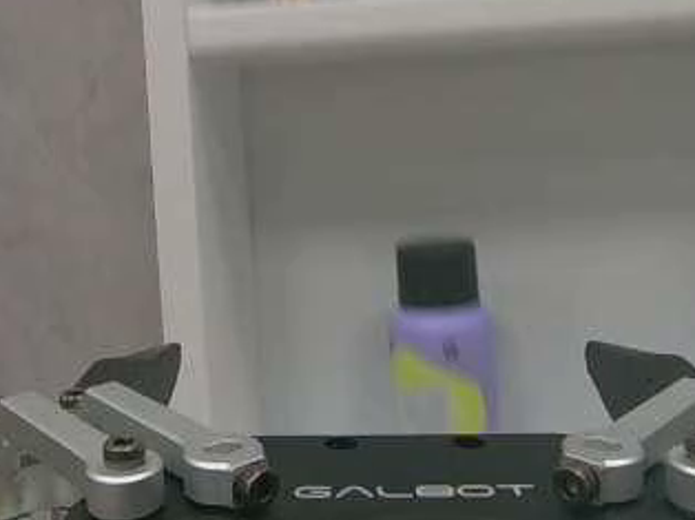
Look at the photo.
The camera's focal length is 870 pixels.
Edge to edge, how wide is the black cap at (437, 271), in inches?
About 1.2 in
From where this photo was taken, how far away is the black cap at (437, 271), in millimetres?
About 354 mm
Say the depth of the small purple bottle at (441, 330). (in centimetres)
About 35.2 cm
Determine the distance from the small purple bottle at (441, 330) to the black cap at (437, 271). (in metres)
About 0.024 m
